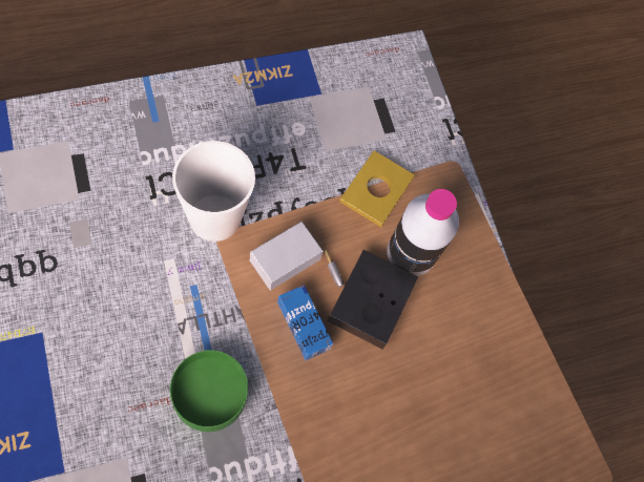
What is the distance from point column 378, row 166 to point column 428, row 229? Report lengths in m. 0.170
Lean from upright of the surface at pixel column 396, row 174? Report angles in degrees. 90
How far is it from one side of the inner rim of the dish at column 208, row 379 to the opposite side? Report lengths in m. 0.079
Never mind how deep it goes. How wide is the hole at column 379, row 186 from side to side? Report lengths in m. 0.030
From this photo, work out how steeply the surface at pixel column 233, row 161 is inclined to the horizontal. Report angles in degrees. 83
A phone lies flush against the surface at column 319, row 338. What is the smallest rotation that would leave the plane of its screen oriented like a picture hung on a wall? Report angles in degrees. 90
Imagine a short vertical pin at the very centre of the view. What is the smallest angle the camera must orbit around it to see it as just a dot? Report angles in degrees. 22
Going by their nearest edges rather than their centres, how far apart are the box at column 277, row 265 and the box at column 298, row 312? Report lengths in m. 0.016
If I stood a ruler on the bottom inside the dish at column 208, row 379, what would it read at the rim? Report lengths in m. 0.028
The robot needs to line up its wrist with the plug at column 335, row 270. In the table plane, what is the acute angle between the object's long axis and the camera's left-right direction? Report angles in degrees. 67
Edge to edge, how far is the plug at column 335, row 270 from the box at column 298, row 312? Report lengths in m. 0.038
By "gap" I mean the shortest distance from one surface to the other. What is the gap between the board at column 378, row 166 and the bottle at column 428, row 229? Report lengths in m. 0.017
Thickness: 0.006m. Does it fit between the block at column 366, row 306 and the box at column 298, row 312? yes
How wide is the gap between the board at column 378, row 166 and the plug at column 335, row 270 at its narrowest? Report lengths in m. 0.064
